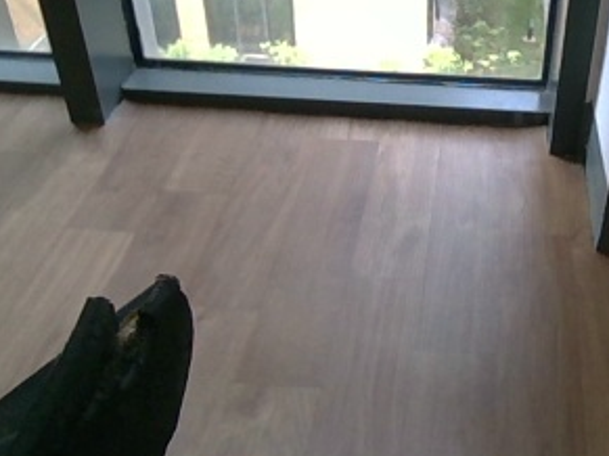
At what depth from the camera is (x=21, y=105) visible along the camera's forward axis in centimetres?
136.2

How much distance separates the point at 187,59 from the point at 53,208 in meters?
0.437

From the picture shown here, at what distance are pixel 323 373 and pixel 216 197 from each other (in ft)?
1.099

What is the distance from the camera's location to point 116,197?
1147 millimetres

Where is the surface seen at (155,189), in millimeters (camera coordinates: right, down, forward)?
(-192, -54, 1154)

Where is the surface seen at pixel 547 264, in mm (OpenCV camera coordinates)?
(285, 44, 963)

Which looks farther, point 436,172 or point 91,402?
point 436,172

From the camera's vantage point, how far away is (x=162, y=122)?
1.288 meters

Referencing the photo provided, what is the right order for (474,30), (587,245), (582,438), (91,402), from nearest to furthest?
(91,402), (582,438), (587,245), (474,30)

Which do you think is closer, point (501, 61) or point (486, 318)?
point (486, 318)

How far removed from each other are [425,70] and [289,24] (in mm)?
243

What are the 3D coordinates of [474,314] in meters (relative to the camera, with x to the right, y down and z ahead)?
(0.186, 0.095, 0.916)

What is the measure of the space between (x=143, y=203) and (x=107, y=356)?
106.2 cm

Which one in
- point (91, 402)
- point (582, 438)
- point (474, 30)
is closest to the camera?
point (91, 402)

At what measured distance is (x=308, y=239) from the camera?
3.414 ft

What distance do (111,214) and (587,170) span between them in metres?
0.624

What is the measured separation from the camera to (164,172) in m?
1.182

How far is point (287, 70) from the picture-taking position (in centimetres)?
138.6

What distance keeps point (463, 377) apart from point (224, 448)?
23.9cm

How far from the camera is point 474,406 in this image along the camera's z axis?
2.703 ft

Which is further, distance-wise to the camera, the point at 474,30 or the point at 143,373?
the point at 474,30

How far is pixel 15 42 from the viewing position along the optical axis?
1550 mm

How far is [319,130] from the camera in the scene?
1225mm
